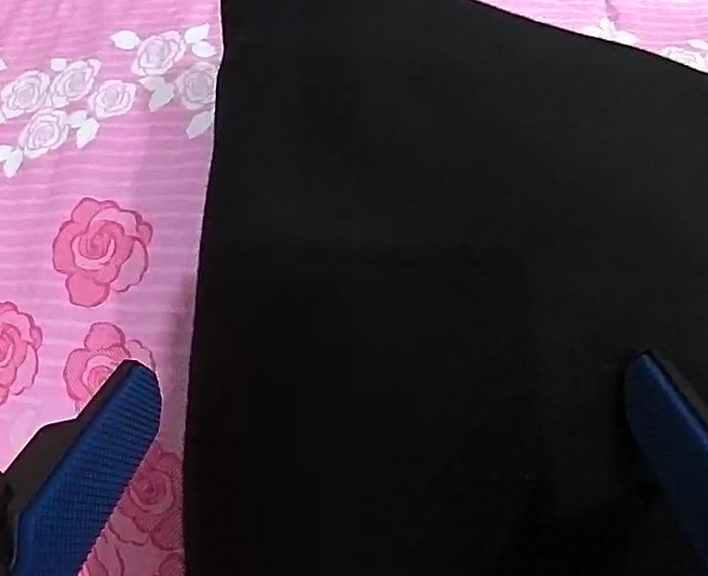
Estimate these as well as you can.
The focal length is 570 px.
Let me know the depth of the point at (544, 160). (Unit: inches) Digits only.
5.2

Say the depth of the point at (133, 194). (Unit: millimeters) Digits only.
187

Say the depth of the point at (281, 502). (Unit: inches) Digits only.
4.2

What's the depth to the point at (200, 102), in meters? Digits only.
0.203

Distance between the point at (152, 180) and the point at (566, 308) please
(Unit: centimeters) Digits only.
14.2

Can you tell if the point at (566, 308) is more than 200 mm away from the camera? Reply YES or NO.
NO.

